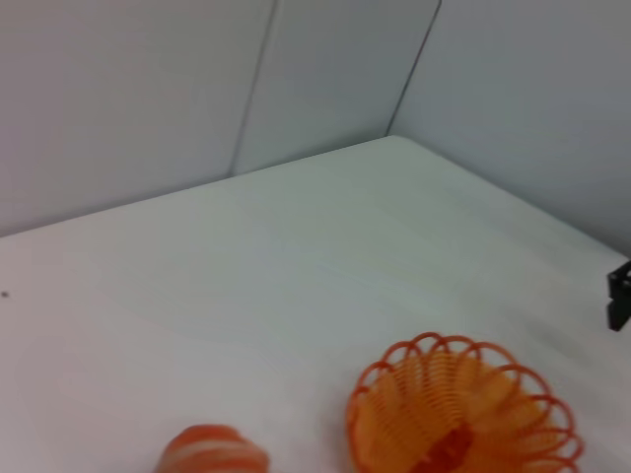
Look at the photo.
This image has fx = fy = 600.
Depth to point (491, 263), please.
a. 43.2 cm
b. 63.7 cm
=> b. 63.7 cm
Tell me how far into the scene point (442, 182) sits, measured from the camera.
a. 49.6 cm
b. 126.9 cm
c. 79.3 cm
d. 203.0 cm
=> c. 79.3 cm
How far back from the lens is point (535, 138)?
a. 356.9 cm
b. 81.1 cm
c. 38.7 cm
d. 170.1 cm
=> b. 81.1 cm
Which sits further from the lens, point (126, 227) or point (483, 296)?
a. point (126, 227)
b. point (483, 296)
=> b. point (483, 296)
